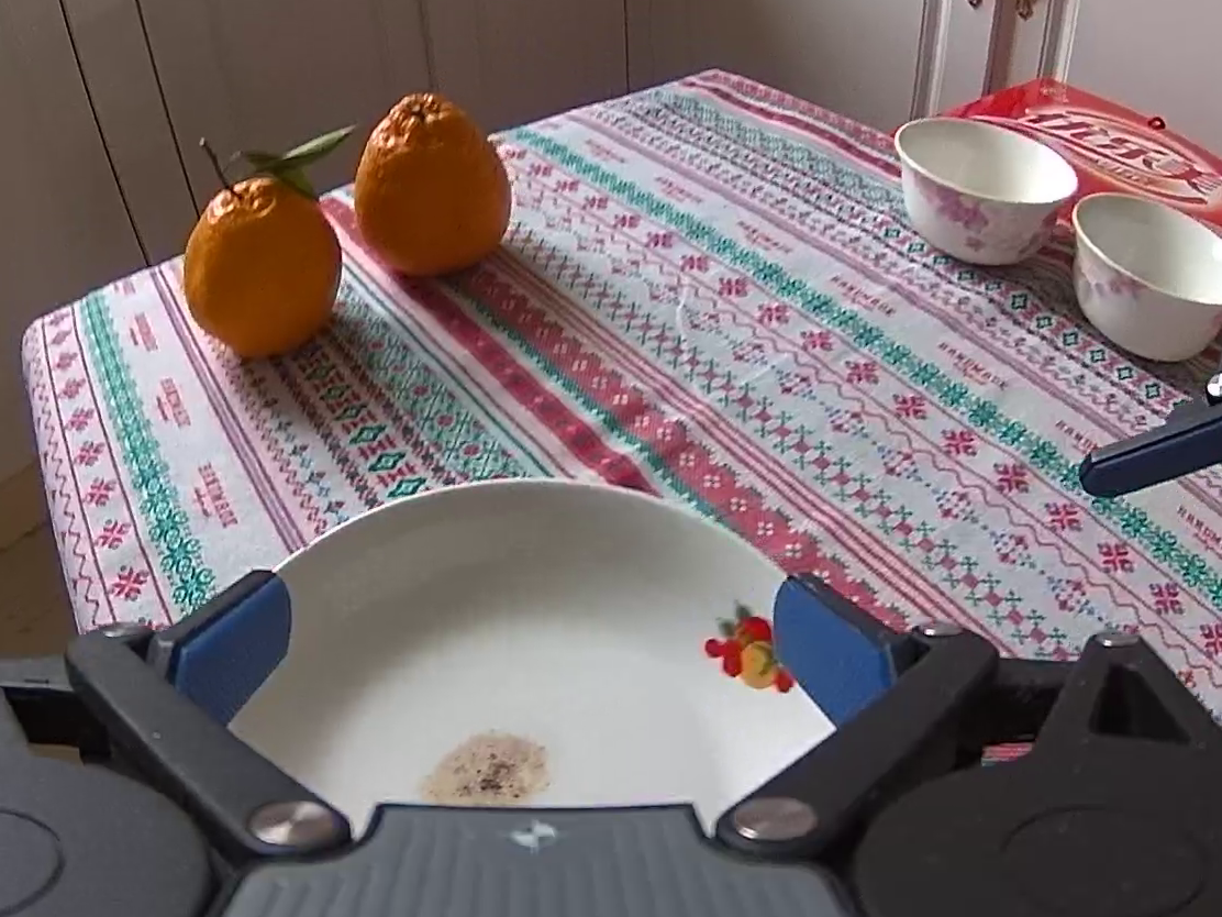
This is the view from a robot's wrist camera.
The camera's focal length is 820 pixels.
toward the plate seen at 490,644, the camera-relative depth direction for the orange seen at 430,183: closer
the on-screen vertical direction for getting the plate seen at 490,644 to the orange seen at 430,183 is up
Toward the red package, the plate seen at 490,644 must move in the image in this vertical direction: up.
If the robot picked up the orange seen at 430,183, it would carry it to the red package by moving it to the right in the frame.
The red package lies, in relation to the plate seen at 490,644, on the right side of it in the image.
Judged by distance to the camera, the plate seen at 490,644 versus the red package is closer.
